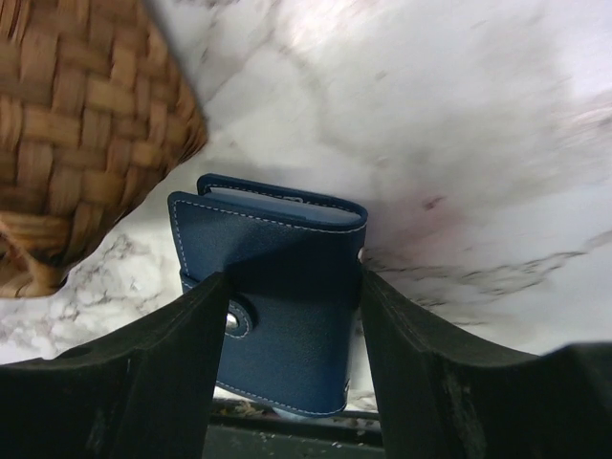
Pushing it toward the image centre, which direction does the brown wicker divided tray at [100, 117] go: right or left?
right

Which half of the picture (left or right) would you mask so that the brown wicker divided tray at [100, 117] disappears?
left

